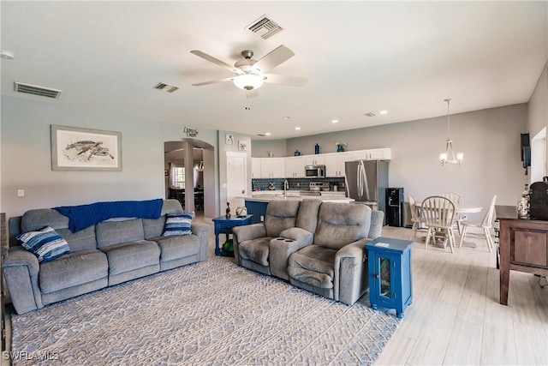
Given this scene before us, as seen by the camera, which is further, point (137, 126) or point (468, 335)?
point (137, 126)

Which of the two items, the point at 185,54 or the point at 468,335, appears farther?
the point at 185,54

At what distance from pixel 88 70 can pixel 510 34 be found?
4.67m

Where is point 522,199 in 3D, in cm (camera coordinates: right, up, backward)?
(278, -18, -293)

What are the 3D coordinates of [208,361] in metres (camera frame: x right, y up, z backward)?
(-0.49, -1.34, -1.98)

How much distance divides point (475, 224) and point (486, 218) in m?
0.23

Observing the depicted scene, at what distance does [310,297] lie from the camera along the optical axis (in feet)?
9.66

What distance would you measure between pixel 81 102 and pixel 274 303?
4.65 m

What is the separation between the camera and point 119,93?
4.14 metres

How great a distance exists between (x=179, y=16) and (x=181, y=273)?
310 cm

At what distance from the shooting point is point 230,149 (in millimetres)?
7543

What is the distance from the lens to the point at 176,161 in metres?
14.3

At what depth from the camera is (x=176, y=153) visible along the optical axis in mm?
12148

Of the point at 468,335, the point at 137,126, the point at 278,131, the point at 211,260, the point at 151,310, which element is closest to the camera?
the point at 468,335

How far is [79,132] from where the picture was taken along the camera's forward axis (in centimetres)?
494

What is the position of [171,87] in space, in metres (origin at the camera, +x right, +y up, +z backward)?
(-1.52, 1.43, -3.91)

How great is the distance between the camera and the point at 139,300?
115 inches

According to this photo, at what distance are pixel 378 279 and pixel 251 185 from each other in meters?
5.94

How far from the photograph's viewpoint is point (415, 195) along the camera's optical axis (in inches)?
265

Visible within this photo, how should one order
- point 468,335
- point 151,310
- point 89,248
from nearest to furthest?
1. point 468,335
2. point 151,310
3. point 89,248

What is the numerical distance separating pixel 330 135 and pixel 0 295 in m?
7.77

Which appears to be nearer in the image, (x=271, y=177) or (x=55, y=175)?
(x=55, y=175)

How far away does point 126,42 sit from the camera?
260 cm
